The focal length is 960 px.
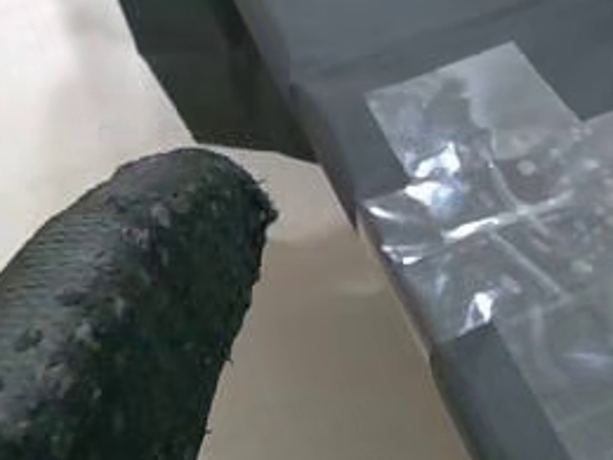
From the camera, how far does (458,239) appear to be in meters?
0.266

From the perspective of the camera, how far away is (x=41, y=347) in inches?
2.77

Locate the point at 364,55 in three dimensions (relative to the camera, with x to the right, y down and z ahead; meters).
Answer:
(0.020, -0.061, 0.333)

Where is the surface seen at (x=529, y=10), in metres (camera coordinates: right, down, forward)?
(0.077, -0.077, 0.324)

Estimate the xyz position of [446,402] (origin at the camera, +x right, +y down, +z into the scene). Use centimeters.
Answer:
(3.5, 4.2, 24.4)

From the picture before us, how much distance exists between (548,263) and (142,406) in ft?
0.614

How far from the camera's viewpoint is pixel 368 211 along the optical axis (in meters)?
0.285

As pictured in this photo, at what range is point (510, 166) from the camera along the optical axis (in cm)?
27.7

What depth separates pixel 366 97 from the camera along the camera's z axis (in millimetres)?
318

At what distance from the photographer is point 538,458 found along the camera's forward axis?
216 millimetres

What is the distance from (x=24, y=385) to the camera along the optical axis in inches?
2.67

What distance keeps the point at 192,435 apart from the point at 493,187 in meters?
0.196

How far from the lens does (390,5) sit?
13.66 inches

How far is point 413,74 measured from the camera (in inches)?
12.57
